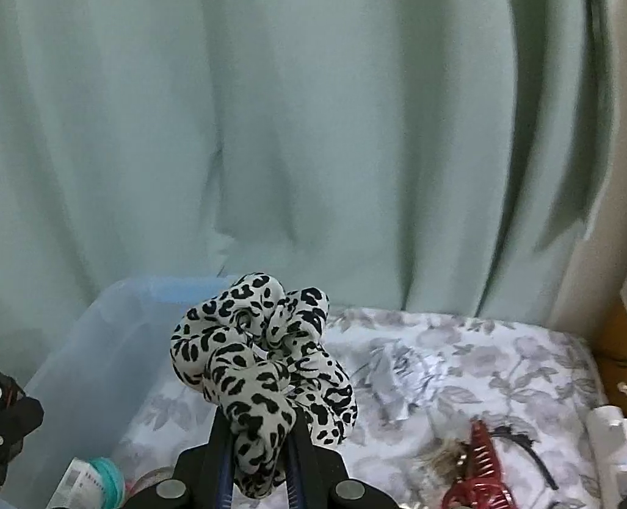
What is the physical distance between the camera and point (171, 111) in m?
0.415

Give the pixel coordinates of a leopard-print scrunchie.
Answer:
(260, 359)

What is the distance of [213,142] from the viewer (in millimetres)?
471

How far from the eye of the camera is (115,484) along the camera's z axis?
0.267 m

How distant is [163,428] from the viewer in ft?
1.308

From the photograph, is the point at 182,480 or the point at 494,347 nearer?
the point at 182,480

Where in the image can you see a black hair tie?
[523,444]

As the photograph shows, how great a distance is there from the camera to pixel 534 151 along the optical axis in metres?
0.354

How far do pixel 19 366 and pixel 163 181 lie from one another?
29.3cm

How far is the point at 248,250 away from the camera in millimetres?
563

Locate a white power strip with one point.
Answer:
(615, 456)

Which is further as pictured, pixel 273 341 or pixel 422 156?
pixel 422 156

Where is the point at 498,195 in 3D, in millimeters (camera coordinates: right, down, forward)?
(212, -74, 390)

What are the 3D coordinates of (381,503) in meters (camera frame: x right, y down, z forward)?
(0.016, 0.051, 0.065)

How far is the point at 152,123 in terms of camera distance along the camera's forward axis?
40.8 centimetres

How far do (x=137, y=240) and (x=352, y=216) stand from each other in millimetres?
287

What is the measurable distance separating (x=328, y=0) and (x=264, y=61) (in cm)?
9.9

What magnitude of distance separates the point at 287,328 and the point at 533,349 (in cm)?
47.7

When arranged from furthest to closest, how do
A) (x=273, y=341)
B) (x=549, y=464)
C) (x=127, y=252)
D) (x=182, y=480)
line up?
(x=127, y=252), (x=549, y=464), (x=273, y=341), (x=182, y=480)

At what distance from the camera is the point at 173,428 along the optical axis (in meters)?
0.398
